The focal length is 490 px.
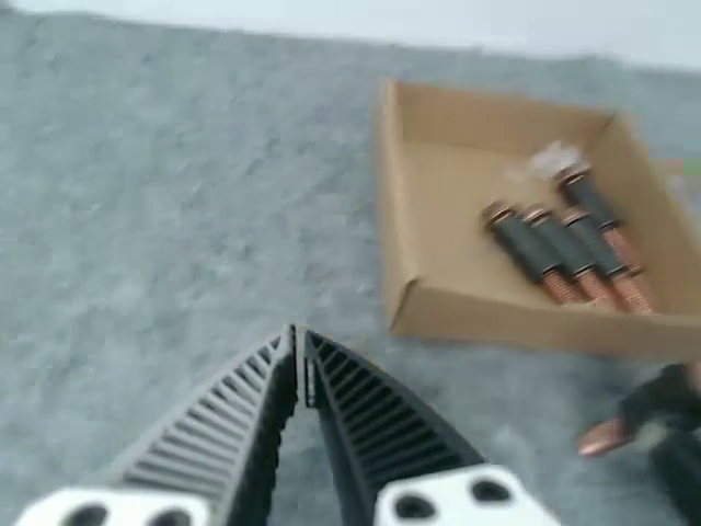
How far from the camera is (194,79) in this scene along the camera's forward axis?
0.298m

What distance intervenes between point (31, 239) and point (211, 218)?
0.075 meters

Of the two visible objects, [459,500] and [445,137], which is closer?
[459,500]

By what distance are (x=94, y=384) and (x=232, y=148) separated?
0.142 meters

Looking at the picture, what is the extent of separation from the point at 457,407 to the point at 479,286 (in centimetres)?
6.9

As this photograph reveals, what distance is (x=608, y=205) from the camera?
27.0 centimetres

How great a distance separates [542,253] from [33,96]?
0.280 meters

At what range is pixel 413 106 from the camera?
0.283 metres

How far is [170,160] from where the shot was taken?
9.99 inches

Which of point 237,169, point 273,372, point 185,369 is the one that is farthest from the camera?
point 237,169

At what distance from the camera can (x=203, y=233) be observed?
0.225m

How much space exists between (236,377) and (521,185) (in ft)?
0.770

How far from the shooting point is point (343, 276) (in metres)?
0.223

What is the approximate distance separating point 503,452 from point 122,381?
0.461 feet

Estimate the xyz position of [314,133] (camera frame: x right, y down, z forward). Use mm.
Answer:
(-20, -77, 286)

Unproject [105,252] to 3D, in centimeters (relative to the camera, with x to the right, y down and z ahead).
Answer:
(-10.3, -0.6, 21.1)

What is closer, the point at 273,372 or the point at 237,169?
the point at 273,372

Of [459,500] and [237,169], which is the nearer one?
[459,500]

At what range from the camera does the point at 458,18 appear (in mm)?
378

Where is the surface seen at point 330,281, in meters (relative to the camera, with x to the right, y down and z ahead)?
(-0.008, 0.006, 0.220)

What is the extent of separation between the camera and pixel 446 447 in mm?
84

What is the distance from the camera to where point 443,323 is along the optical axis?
0.657ft

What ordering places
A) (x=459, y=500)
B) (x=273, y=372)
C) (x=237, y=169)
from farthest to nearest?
(x=237, y=169), (x=273, y=372), (x=459, y=500)
